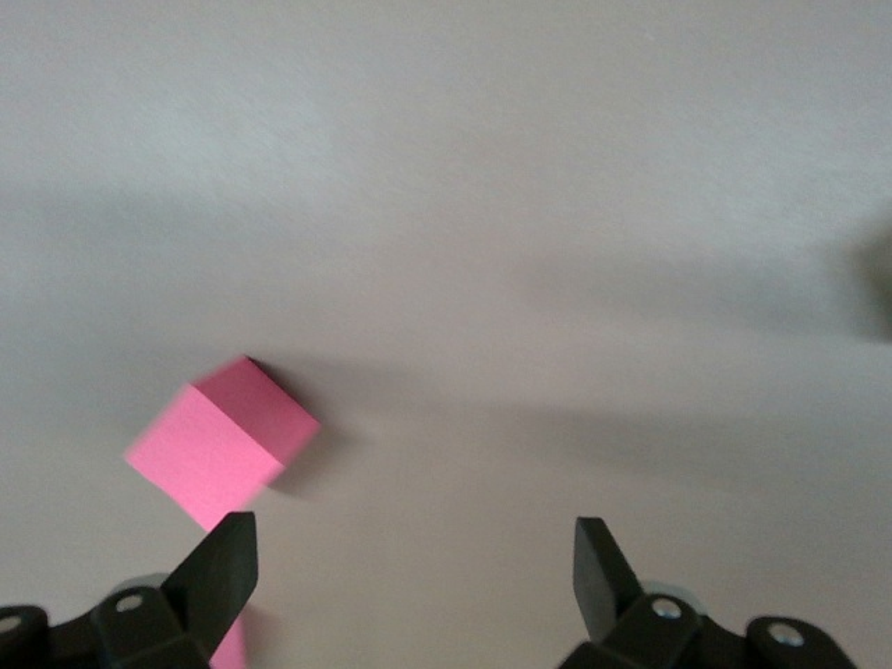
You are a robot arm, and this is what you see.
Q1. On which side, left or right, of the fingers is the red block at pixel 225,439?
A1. Left, no doubt.

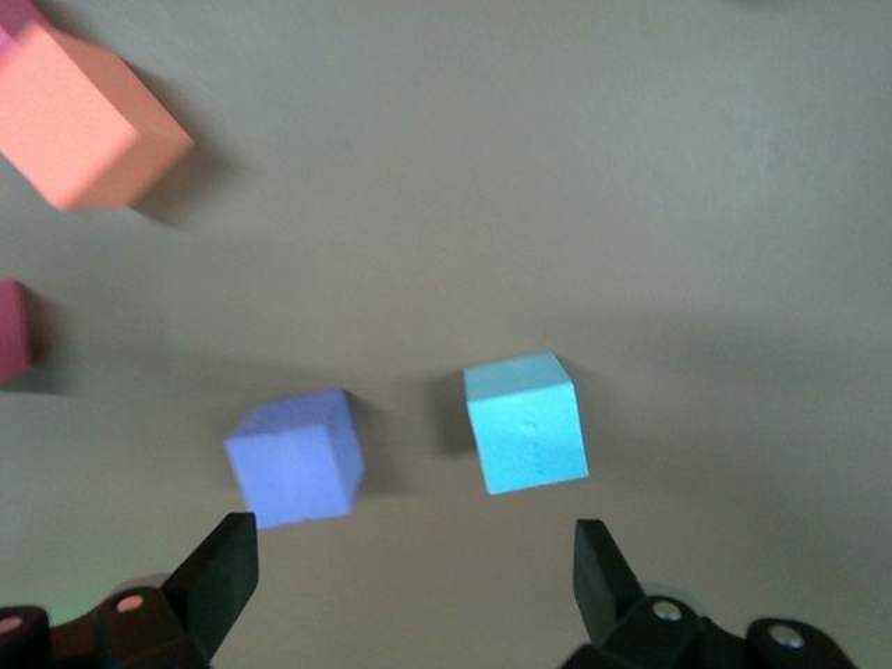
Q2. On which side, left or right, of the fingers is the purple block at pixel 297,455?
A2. Left, no doubt.

